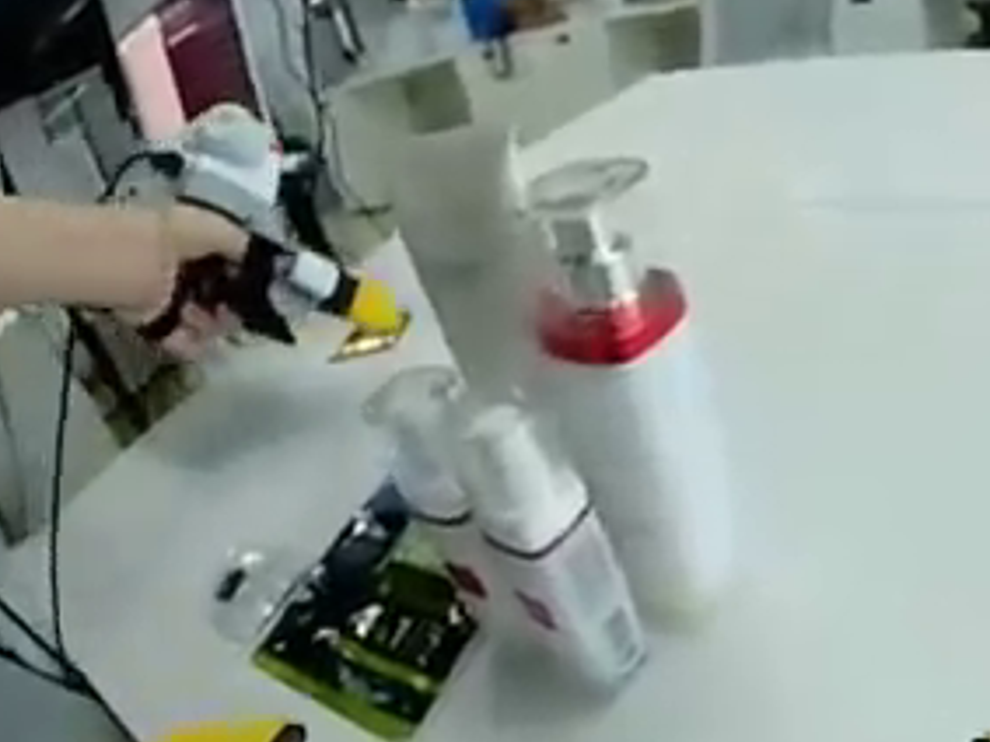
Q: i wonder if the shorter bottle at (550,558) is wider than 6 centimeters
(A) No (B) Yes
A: A
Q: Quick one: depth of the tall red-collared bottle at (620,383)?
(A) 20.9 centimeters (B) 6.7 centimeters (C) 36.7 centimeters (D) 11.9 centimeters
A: A
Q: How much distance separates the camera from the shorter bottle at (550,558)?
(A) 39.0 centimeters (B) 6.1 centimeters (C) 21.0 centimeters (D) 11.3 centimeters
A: C
